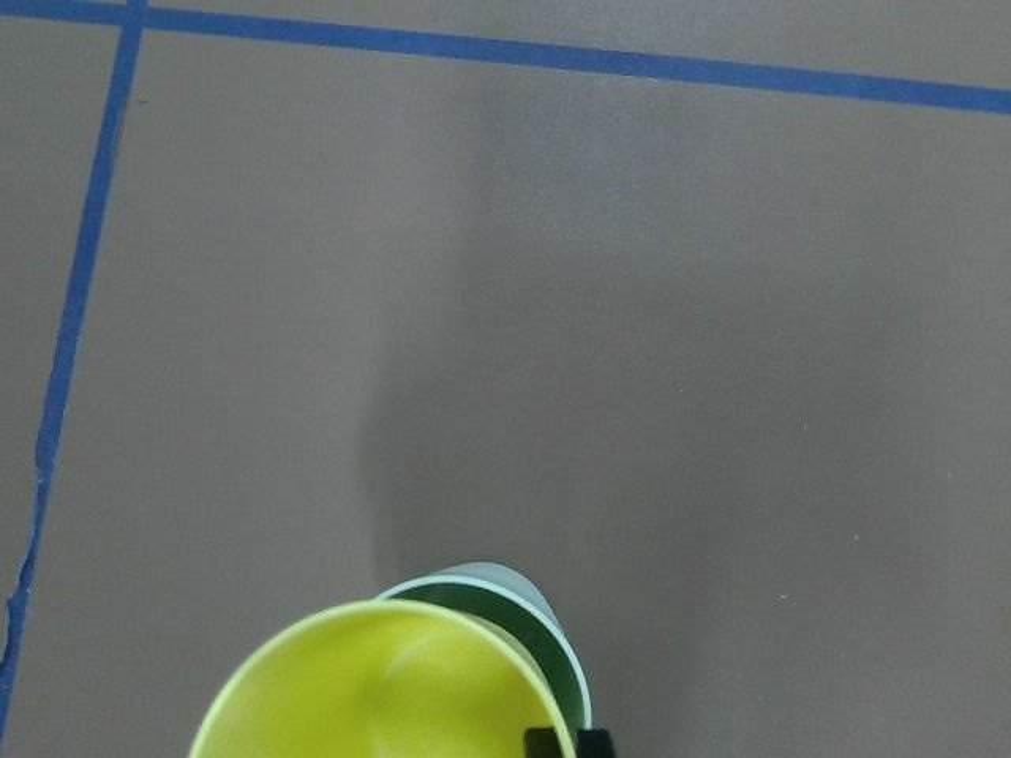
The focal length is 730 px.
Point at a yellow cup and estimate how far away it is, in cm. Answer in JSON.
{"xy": [373, 678], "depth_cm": 20.7}
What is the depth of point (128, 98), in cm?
31.9
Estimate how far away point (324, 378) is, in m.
0.302
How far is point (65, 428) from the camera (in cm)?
30.8
